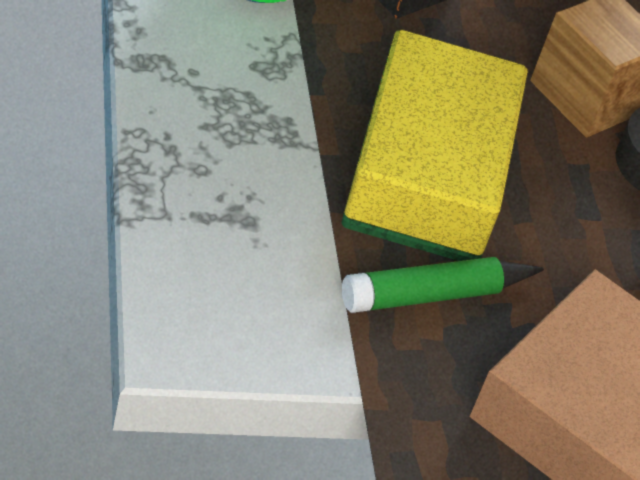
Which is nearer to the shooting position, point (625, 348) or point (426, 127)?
point (625, 348)

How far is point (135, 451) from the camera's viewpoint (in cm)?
188.0

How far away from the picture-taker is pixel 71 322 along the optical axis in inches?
77.50

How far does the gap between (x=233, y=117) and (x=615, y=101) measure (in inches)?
7.17

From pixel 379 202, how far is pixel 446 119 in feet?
0.17

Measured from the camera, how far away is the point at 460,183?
0.83 meters

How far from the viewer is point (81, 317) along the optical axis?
1975 millimetres

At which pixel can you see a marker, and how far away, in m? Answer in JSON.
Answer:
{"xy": [431, 283], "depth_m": 0.821}

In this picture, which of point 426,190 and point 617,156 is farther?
point 617,156

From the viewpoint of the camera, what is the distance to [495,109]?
866mm

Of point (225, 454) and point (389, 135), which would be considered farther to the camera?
point (225, 454)

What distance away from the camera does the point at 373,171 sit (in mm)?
825

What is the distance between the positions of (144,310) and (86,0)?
5.038ft

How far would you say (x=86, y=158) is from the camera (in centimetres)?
212.2

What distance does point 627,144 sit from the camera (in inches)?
35.48

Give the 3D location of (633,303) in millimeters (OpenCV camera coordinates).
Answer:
(132, 27, 810)

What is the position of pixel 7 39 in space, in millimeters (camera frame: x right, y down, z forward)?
(-362, -232, 2220)
